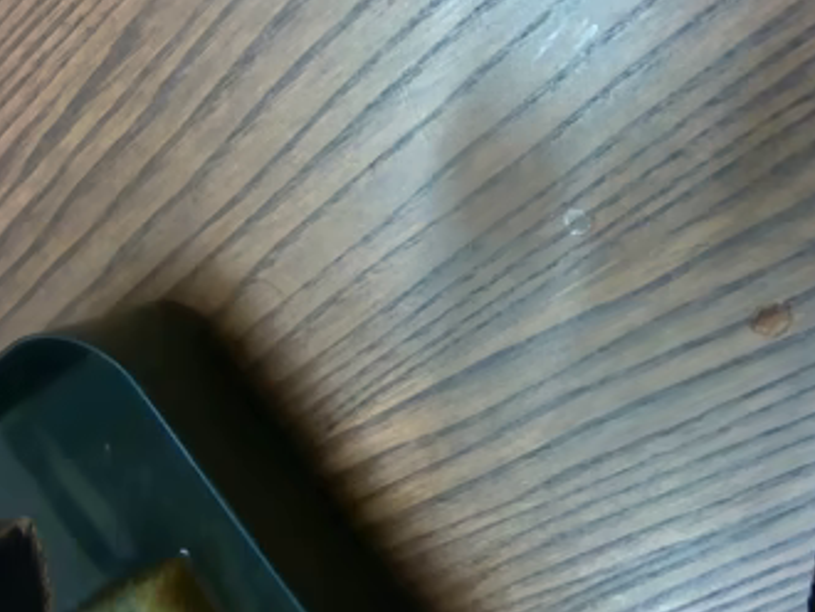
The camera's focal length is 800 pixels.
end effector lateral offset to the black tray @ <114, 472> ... left 4 inches
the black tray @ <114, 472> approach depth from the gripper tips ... 5 inches
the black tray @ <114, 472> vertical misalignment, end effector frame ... down 4 inches
